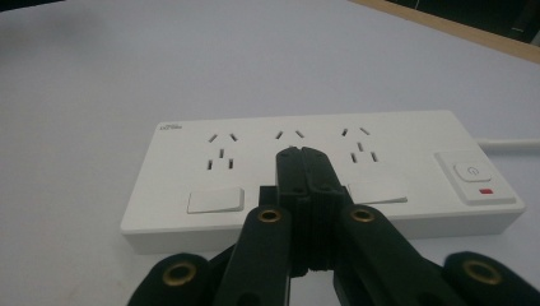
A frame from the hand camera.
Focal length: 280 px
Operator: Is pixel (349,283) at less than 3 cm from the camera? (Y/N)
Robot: N
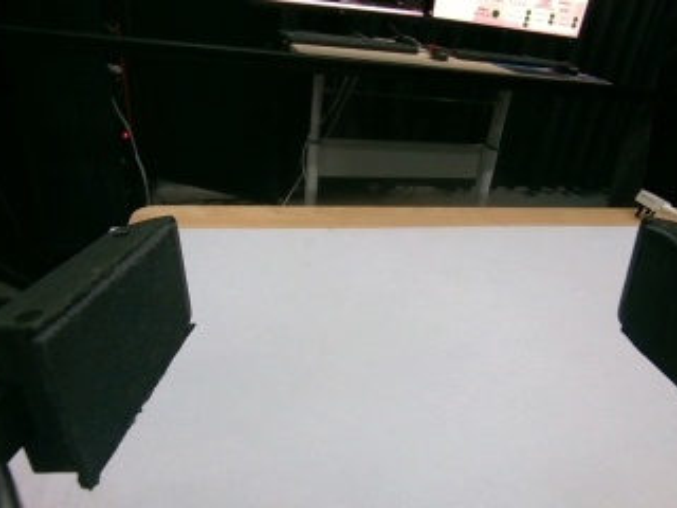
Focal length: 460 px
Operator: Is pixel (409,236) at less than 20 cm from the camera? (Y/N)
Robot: N
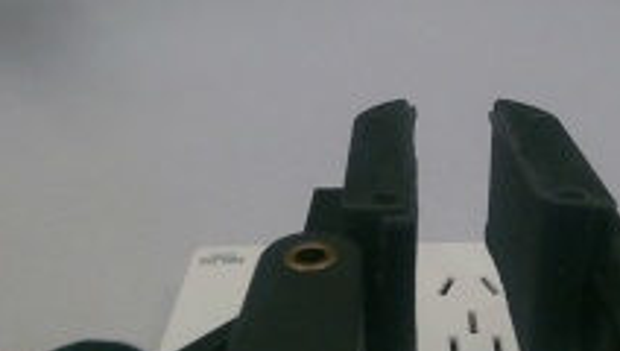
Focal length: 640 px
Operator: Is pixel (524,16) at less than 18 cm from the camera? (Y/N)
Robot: N
